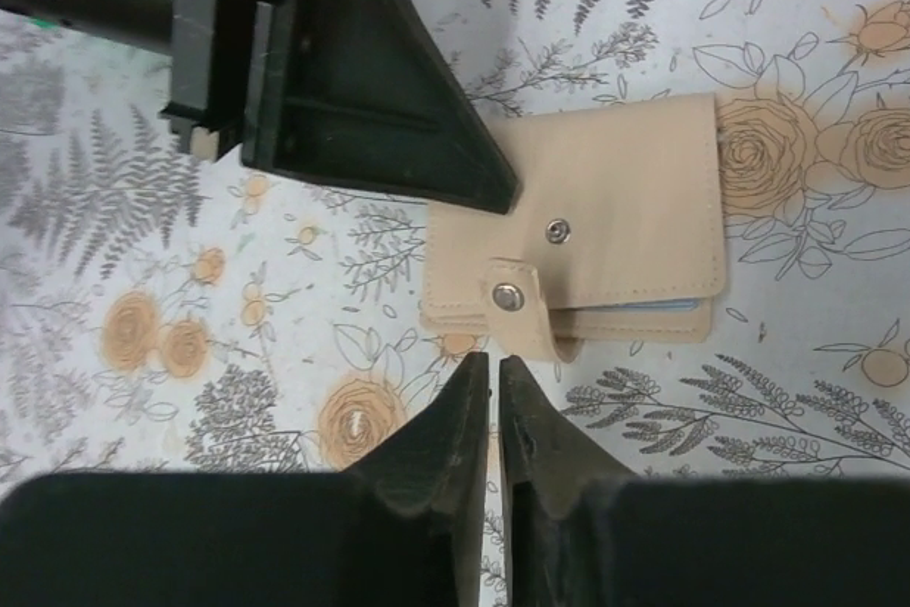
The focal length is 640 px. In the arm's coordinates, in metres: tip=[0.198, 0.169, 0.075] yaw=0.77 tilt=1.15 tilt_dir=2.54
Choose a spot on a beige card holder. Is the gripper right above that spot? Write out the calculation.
Beige card holder: pixel (605, 240)
Going straight down, the gripper lands at: (585, 391)
Error right in the image ≈ 0.013 m
Error up in the image ≈ 0.049 m
Image right, in the arm's axes = (cos(yaw), sin(yaw)) = (cos(0.77), sin(0.77)) = (0.718, 0.696)
Image up, in the arm's axes = (-sin(yaw), cos(yaw)) = (-0.696, 0.718)
Move = error right · image right + error up · image up = 0.013 · (0.718, 0.696) + 0.049 · (-0.696, 0.718) = (-0.025, 0.044) m
Goal = tip + move = (0.198, 0.169) + (-0.025, 0.044) = (0.173, 0.213) m
Distance to move = √((-0.025)² + 0.044²) = 0.051 m
Lined up (within 0.02 m)? 0.051 ≥ 0.02, so no
